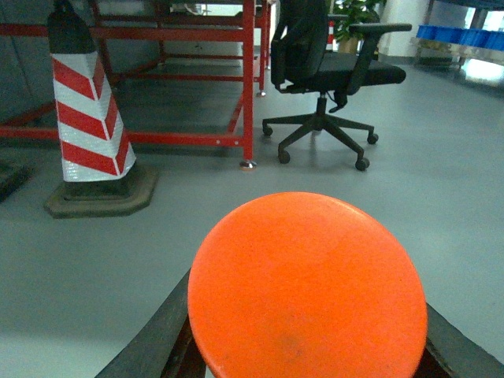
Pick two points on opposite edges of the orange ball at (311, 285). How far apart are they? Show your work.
Actual size ≈ 4.8 cm
Opposite edges: (188, 285), (421, 285)
Size in the image = 421 − 188 = 233 px
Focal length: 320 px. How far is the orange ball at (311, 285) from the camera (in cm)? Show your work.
Distance from the camera = focal length × actual size / size in the image = 320 × 4.8 / 233 = 6.6 cm
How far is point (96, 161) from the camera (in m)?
1.104
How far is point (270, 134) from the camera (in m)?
1.825
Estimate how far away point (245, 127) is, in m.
1.356
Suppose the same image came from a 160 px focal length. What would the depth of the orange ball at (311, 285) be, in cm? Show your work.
Distance from the camera = focal length × actual size / size in the image = 160 × 4.8 / 233 = 3.3 cm
